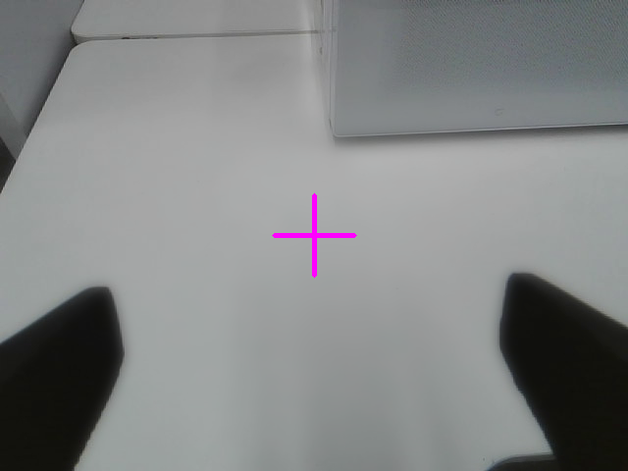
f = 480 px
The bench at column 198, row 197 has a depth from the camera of 49.8 cm.
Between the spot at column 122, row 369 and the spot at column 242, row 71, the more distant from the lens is the spot at column 242, row 71.
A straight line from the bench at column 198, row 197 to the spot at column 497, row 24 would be 33.2 cm long.
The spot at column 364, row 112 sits 51.3 cm from the camera.
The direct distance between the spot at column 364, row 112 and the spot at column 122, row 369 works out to 33.3 cm.
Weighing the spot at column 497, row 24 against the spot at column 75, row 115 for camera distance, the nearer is the spot at column 497, row 24.
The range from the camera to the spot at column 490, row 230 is 45.8 cm.
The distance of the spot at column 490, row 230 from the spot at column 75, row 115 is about 49.6 cm.
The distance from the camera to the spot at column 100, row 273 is 43.6 cm.
